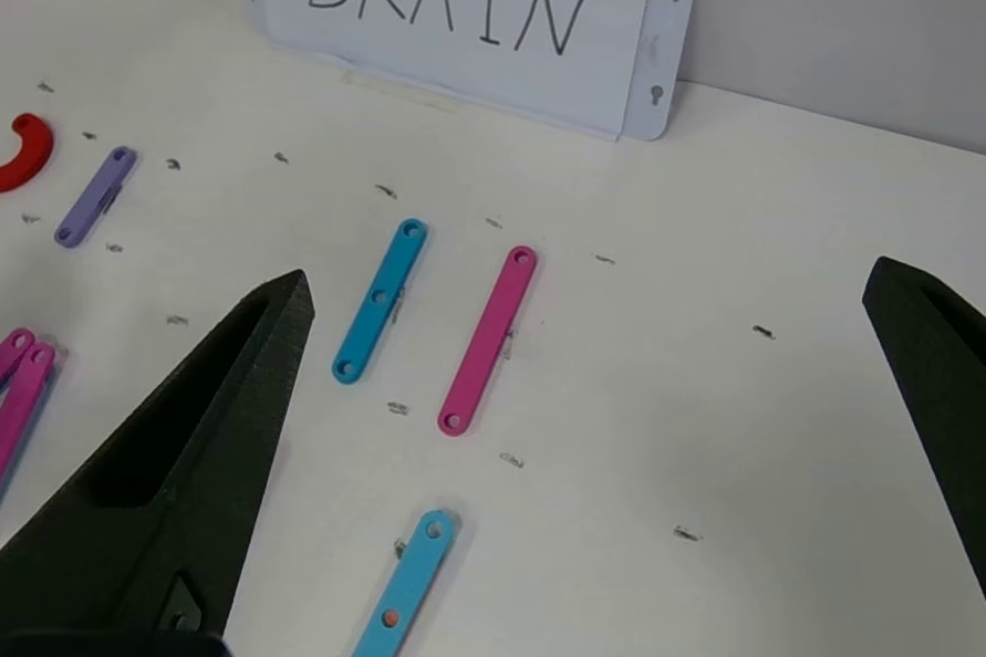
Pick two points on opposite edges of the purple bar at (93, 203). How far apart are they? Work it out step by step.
Actual size ≈ 8.7 cm
Edges: (63, 246), (131, 149)
Size in pixels = √((131 − 63)² + (246 − 149)²) = 118 px
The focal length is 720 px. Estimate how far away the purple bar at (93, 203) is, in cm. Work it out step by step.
Distance = focal length × actual size ÷ size in pixels = 720 × 8.7 ÷ 118 = 53.1 cm
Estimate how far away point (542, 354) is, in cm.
43.9
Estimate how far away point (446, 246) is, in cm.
47.8
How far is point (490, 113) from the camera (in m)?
0.518
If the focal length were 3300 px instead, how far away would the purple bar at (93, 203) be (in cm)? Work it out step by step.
Distance = focal length × actual size ÷ size in pixels = 3300 × 8.7 ÷ 118 = 243.3 cm
